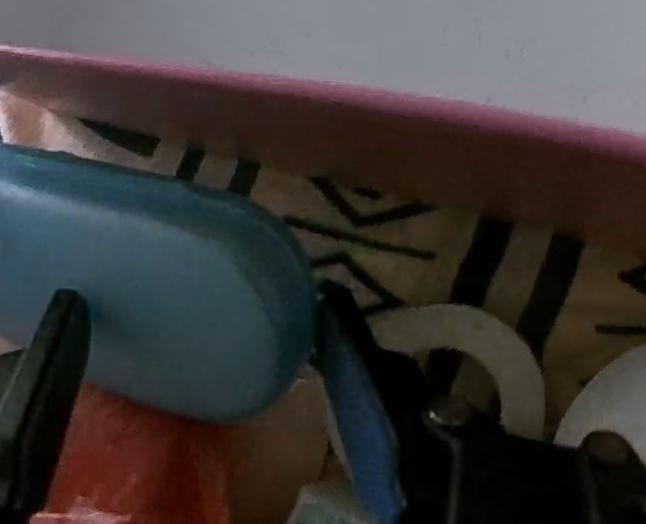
Query: Give the depth of the surface at (427, 40) relative to the camera. (in meters) Tell me briefly.
Result: About 0.154 m.
Query: Give the depth of the tape roll near (489, 350) relative to the camera. (in meters) Tell me briefly.
Result: About 0.143 m.
Query: Give the depth of the surface at (476, 230) relative to the camera. (in meters) Tell me briefly.
Result: About 0.150 m.
